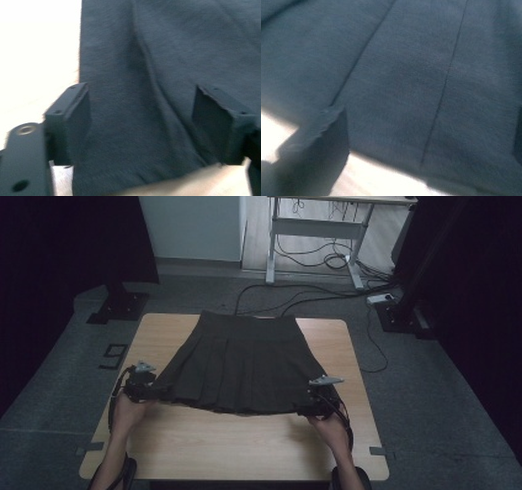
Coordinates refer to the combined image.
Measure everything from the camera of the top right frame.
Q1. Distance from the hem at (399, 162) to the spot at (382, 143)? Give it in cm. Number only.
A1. 1.6

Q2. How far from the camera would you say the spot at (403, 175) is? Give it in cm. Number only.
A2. 13.5

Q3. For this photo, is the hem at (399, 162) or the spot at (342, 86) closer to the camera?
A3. hem at (399, 162)

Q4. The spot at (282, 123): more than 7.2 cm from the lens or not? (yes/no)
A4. yes

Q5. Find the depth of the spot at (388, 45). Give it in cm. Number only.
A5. 18.1

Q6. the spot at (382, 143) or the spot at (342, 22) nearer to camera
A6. spot at (382, 143)

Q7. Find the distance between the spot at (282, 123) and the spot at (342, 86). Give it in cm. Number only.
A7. 4.8

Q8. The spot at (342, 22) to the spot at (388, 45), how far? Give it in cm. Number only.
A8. 4.6

